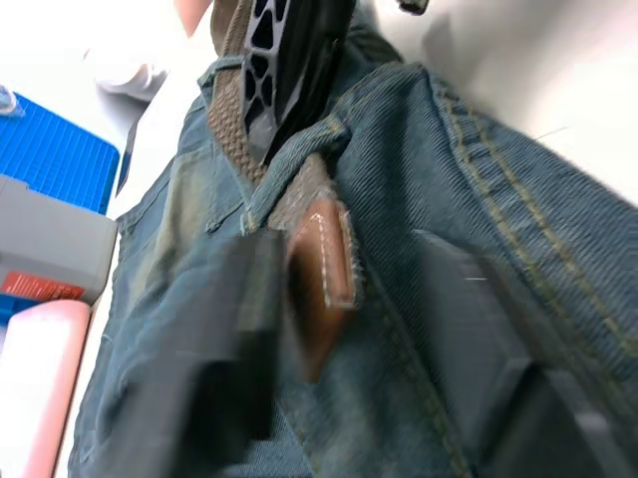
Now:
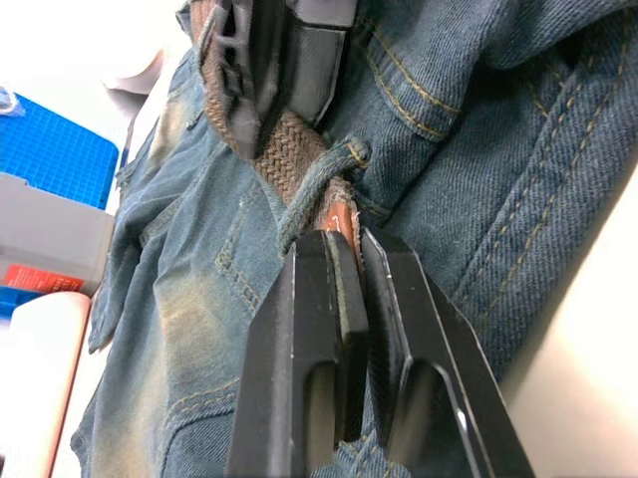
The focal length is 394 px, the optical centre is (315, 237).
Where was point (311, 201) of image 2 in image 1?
moved
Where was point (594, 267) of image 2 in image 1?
out of view
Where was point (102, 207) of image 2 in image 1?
[102, 212]
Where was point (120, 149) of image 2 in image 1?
[121, 153]
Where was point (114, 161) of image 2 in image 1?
[114, 165]
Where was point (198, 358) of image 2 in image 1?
hidden
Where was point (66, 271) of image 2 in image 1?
[66, 278]
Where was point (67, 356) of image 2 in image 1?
[66, 367]
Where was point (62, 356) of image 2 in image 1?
[61, 367]
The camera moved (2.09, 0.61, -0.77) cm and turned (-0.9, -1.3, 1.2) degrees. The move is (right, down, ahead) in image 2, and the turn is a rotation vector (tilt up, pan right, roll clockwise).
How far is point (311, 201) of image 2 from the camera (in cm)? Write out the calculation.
Match in image 1: it moved, so can't triangulate
Estimated depth ~ 12.1 cm
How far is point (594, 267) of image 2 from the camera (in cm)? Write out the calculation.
Match in image 1: out of view, so can't triangulate
Estimated depth ~ 8.0 cm
